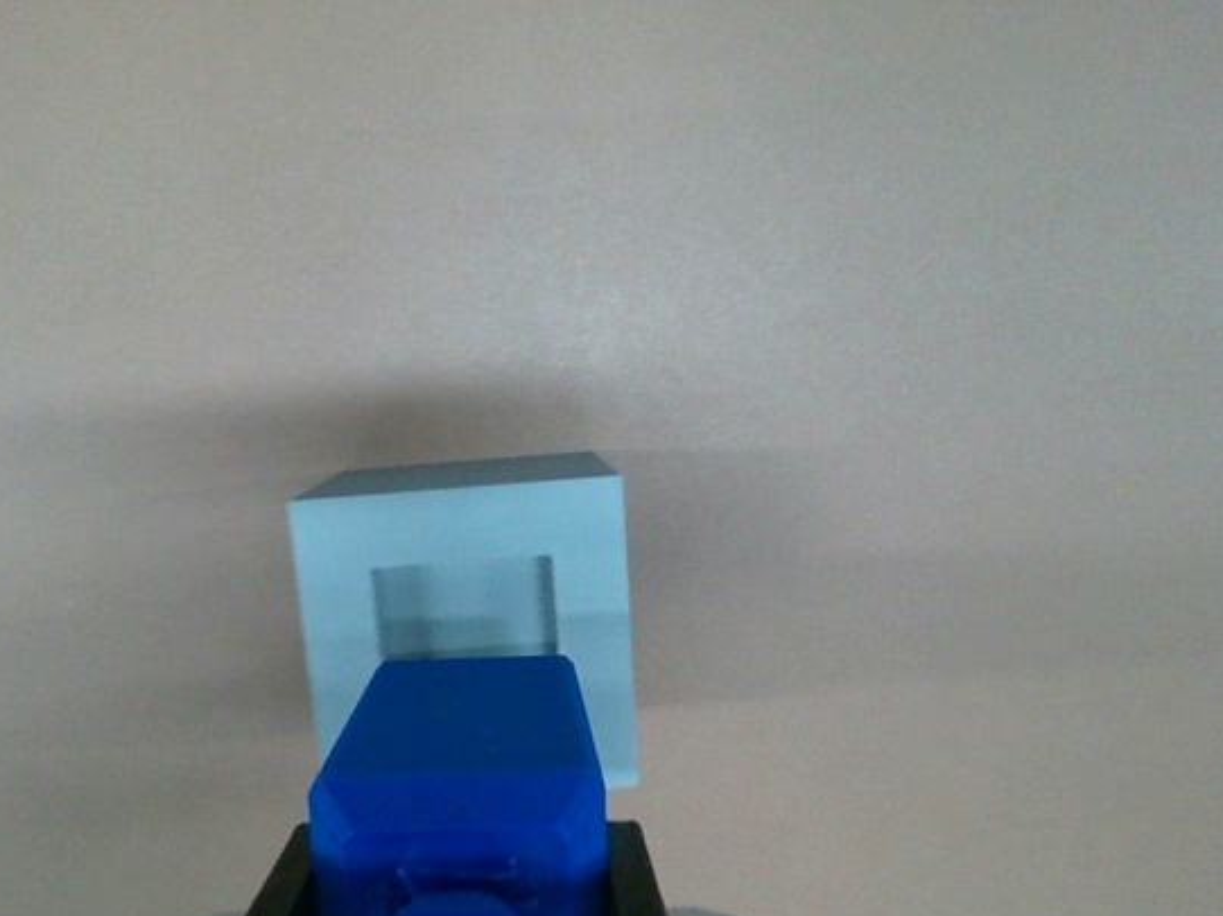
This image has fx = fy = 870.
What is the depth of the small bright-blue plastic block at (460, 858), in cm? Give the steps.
Actual size ≈ 4.4 cm
Edges: (316, 862), (607, 854)
Size in the image = sqrt((607 - 316)^2 + (862 - 854)^2) = 291 px
Depth = focal length * actual size / size in the image = 870 * 4.4 / 291 = 13.2 cm
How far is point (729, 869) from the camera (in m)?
0.338
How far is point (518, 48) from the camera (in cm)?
28.9
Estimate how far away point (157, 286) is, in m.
0.298
